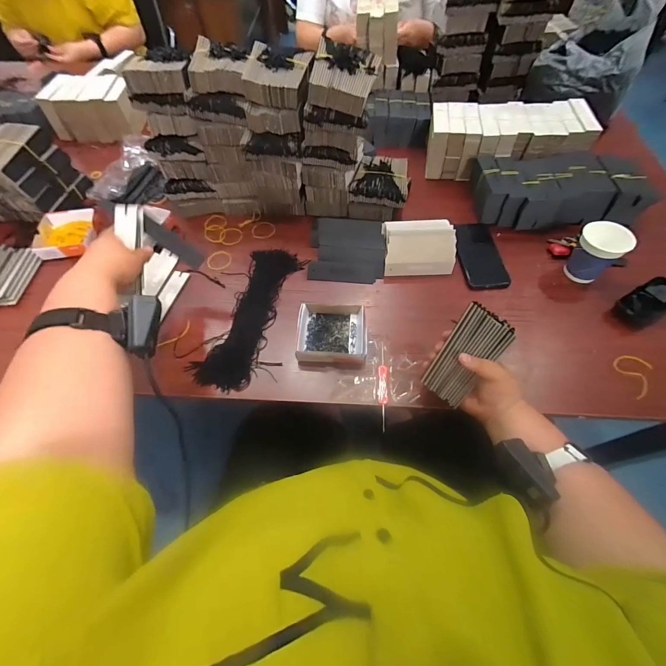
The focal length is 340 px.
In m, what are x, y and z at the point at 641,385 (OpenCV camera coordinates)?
(0.480, 0.081, 0.522)

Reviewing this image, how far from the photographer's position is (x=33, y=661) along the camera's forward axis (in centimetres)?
15.3

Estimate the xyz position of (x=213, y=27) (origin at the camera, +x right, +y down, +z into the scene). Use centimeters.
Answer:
(-58.7, -149.6, 164.2)

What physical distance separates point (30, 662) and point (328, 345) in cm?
45.2

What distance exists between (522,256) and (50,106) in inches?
47.23

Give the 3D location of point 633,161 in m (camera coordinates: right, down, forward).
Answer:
(0.618, -0.353, 0.690)

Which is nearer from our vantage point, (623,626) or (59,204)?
(623,626)

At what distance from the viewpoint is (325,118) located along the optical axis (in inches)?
22.41

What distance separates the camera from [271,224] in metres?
0.742

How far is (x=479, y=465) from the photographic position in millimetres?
507

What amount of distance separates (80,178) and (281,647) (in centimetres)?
96.4

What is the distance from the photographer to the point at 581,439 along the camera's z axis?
34.06 inches

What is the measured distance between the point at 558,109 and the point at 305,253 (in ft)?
2.071

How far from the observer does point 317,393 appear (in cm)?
53.4

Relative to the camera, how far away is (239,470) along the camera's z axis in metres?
0.661

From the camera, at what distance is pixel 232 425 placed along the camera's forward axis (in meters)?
0.672

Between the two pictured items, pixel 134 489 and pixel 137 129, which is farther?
pixel 137 129

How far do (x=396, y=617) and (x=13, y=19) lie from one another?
2179 mm

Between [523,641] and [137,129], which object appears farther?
[137,129]

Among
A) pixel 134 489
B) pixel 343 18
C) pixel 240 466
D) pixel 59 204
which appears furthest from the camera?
pixel 343 18

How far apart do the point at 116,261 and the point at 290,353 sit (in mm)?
278

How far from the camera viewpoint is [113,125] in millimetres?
882

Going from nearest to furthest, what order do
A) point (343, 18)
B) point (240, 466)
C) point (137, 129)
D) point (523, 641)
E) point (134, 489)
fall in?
point (523, 641) → point (134, 489) → point (240, 466) → point (137, 129) → point (343, 18)
